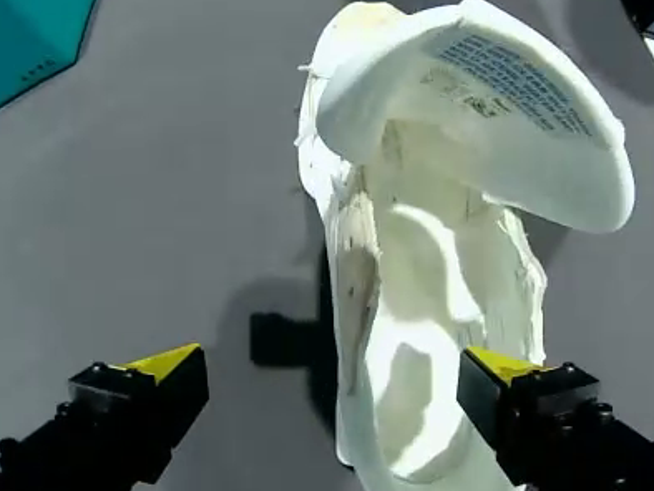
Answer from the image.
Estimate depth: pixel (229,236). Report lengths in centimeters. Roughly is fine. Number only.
21
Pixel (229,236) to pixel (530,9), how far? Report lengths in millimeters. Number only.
319
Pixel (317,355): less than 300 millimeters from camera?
Yes.
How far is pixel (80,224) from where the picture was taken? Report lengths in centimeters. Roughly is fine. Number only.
22
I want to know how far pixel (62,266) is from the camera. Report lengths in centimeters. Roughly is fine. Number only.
21
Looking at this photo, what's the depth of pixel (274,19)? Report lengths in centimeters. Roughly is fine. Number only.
23
